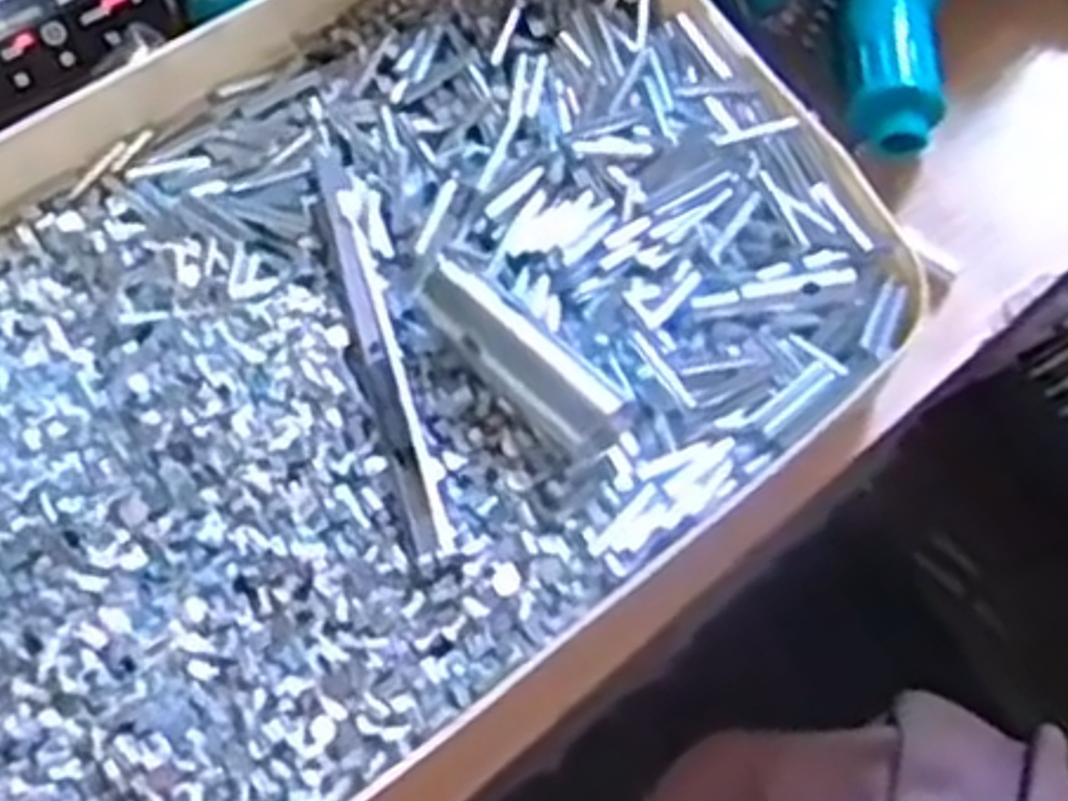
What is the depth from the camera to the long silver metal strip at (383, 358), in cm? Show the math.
Edge pixels: (315, 151), (440, 563)
True size across the line of sight ≈ 12.4 cm
Size in pixels = √((440 - 315)² + (563 - 151)²) = 431 px
Focal length ≈ 1490 px
Depth = focal length × true size / size in pixels = 1490 × 12.4 / 431 = 42.9 cm
